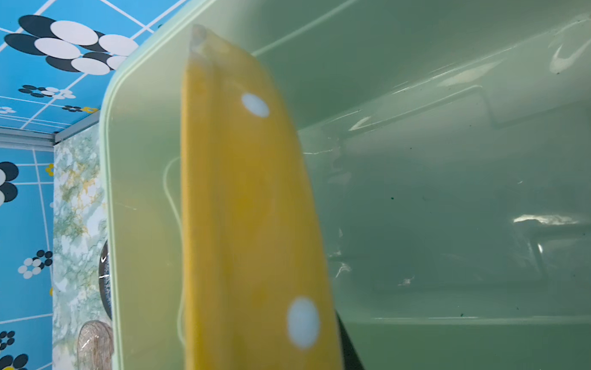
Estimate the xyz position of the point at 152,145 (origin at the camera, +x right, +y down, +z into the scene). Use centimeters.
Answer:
(-11.2, -3.0, 21.8)

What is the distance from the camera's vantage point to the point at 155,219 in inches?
8.40

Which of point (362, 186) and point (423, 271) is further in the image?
point (362, 186)

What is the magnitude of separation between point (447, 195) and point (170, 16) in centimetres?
39.3

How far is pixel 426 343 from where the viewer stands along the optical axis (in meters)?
0.265

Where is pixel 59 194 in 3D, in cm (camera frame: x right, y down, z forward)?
(-58.3, 2.0, 68.5)

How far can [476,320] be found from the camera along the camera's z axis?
0.843 feet

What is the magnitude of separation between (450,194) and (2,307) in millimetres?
959

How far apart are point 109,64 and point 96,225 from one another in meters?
0.313

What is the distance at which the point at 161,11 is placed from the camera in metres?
0.356

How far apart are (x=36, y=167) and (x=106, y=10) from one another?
2.034ft

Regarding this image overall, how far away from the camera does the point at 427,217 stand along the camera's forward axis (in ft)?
0.903

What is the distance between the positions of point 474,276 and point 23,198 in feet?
3.166

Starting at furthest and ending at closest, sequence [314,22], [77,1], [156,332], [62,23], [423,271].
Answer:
1. [62,23]
2. [77,1]
3. [423,271]
4. [156,332]
5. [314,22]

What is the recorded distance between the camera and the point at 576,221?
226 mm

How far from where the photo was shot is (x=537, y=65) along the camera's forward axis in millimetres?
231

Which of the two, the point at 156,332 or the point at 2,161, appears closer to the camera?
the point at 156,332

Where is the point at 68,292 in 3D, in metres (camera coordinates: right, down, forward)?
(-0.512, 0.224, 0.645)

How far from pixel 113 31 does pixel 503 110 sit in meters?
0.482

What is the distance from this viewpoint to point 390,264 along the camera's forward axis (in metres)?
0.291

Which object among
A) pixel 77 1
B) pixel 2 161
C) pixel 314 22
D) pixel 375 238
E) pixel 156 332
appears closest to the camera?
pixel 314 22

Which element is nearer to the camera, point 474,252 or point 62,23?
point 474,252

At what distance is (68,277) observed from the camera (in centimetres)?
64.7
